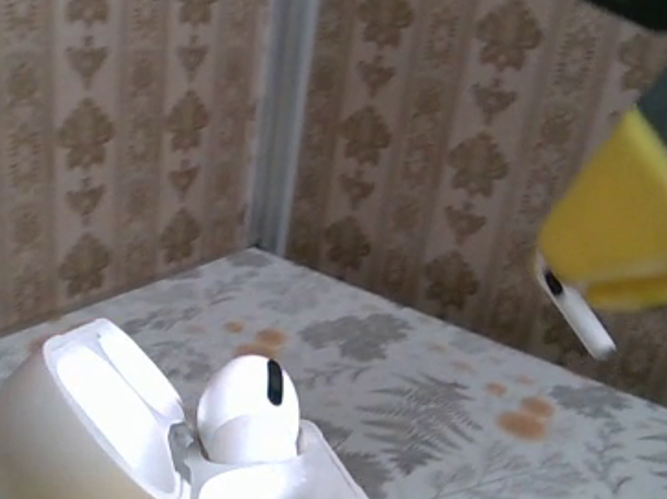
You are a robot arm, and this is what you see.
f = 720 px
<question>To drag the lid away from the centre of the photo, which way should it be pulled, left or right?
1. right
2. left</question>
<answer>2.</answer>
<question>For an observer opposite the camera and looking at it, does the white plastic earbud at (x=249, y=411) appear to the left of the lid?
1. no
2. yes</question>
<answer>2.</answer>
